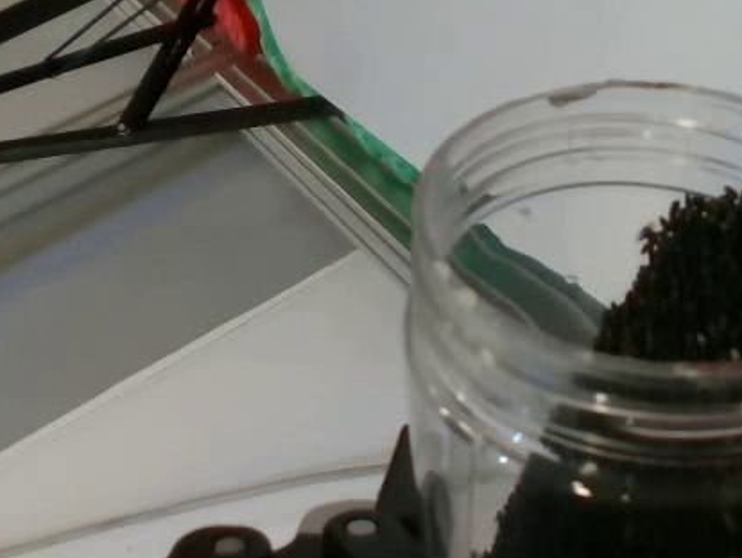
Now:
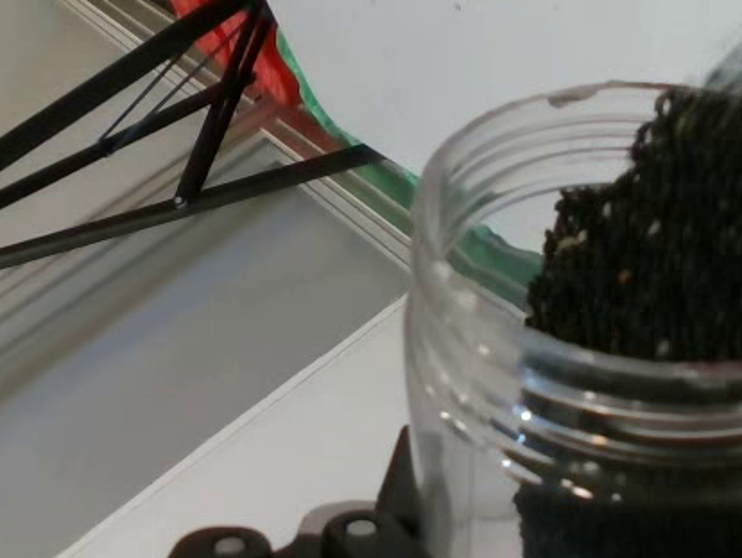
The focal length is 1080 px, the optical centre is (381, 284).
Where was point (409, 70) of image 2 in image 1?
[377, 23]
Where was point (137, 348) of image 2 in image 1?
[58, 279]
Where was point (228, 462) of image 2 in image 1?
[141, 403]
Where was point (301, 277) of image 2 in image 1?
[237, 226]
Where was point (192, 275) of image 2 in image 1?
[124, 211]
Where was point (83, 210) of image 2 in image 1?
[17, 131]
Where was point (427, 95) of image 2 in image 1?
[392, 51]
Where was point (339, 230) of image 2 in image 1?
[281, 184]
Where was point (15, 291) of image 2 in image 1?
out of view
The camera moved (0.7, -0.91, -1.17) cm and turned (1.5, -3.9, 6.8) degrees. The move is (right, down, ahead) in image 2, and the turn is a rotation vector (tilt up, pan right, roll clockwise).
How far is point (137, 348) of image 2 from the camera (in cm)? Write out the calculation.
Same point in image 1: (58, 279)
Lens distortion: small
Without the rotation = (58, 279) rotated by (-1.5, 3.9, -6.8) degrees = (140, 340)
Parallax in y = 340 - 348 = -8 px, too small to triangulate
Estimated depth ≈ 103.0 cm
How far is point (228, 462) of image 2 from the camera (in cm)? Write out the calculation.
Same point in image 1: (141, 403)
Lens distortion: small
Without the rotation = (141, 403) rotated by (-1.5, 3.9, -6.8) degrees = (233, 453)
Parallax in y = 453 - 462 = -9 px, too small to triangulate
Estimated depth ≈ 88.1 cm
